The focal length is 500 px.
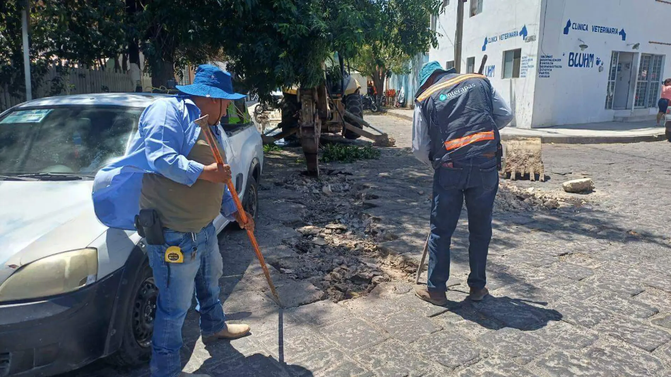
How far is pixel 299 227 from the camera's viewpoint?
19.3ft

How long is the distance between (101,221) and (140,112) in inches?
56.4

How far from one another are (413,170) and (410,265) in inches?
192

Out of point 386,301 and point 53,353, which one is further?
point 386,301

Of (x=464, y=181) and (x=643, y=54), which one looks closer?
(x=464, y=181)

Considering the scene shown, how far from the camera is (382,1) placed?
10.2m

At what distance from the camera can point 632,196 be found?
7.53 metres

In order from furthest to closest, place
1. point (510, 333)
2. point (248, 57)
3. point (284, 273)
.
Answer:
point (248, 57) > point (284, 273) > point (510, 333)

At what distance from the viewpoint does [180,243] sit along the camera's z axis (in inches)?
102

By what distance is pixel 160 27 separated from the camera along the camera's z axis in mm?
8383

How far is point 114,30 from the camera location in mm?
8102

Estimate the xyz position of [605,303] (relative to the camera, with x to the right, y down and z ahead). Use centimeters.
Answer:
(210, 89, 391)

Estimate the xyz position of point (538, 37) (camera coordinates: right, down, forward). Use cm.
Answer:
(624, -464, 1544)

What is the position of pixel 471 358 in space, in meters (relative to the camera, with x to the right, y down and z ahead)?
(0.85, 1.07, 3.14)

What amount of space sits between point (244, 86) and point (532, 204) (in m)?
5.09

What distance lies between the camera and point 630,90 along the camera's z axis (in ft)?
59.9

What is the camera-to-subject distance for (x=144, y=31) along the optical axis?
26.7ft

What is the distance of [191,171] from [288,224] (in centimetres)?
363

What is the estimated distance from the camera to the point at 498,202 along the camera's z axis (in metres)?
6.83

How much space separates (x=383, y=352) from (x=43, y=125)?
2946 mm

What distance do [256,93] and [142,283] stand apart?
22.1ft

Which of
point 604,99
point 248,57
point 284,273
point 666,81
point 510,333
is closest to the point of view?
point 510,333

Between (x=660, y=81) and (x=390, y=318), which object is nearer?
(x=390, y=318)
